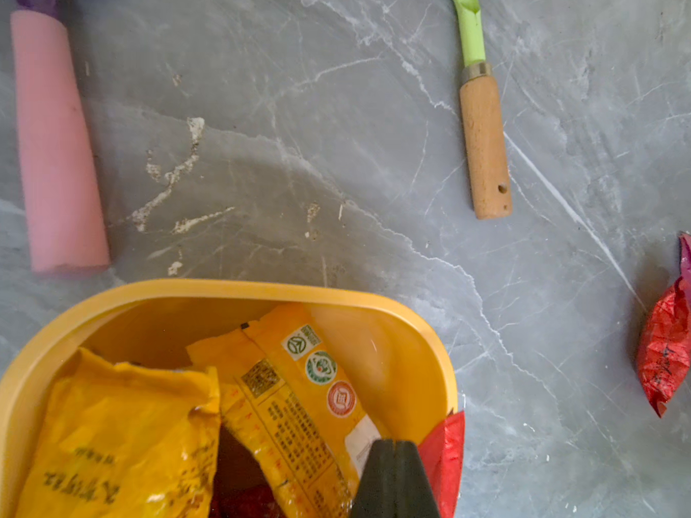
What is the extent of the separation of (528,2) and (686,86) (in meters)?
0.173

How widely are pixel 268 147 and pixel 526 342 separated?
21.1 cm

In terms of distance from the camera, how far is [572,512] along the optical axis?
24.6 centimetres

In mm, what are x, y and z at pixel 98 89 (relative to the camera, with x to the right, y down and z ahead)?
(-115, -75, 179)

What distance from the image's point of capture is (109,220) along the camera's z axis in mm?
181

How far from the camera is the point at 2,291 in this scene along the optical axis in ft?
0.569

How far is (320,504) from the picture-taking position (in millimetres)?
144

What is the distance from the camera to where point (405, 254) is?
0.698 ft

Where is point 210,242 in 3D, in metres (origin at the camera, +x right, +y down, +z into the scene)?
(-0.069, -0.008, 0.190)

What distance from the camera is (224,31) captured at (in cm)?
19.0

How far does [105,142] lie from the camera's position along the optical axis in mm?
180

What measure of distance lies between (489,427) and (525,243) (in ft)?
0.412

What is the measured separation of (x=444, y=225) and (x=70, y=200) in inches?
7.47

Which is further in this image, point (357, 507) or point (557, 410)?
point (557, 410)

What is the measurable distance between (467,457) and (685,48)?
0.367 metres

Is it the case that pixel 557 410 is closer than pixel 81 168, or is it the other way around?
pixel 81 168

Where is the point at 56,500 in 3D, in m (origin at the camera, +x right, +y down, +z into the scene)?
(-0.086, 0.069, 0.113)

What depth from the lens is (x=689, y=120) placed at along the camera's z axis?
0.266 metres

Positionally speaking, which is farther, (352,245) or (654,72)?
(654,72)

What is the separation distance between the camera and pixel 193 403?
11.8cm

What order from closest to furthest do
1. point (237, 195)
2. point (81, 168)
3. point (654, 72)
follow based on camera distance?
point (81, 168) → point (237, 195) → point (654, 72)

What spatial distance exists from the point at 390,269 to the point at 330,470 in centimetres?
10.8

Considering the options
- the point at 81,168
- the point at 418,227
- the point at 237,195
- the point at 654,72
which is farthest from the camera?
the point at 654,72
